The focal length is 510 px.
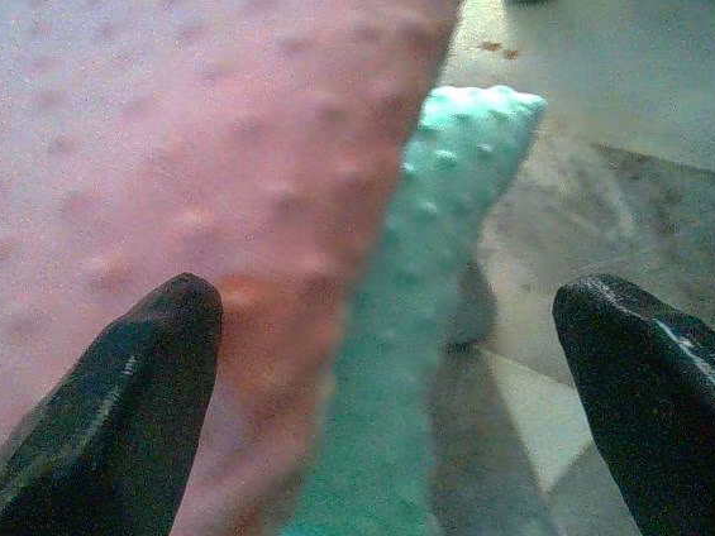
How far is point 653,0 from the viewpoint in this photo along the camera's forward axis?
843 millimetres

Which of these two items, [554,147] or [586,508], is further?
[554,147]

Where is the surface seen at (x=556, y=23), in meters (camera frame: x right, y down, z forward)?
(0.331, -0.407, 0.842)

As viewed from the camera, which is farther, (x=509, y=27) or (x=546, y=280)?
(x=509, y=27)

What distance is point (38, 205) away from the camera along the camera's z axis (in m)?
0.124

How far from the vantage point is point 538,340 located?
0.559m

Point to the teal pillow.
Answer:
[419, 350]

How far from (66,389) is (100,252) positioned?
59mm

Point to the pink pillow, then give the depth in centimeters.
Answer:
(180, 159), 12.5 centimeters

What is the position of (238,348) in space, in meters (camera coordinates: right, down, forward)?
(-0.025, 0.017, 0.105)

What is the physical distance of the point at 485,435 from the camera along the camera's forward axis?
52.5 centimetres

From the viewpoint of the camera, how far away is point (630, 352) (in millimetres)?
74

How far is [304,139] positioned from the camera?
13.1 centimetres

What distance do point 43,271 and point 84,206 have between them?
18 mm

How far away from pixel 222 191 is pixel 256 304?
0.031 meters

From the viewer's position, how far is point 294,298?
114 millimetres

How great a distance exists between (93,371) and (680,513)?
0.264 feet

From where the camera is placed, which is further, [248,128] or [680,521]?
[248,128]

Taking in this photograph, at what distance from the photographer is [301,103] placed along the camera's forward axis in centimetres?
13.6
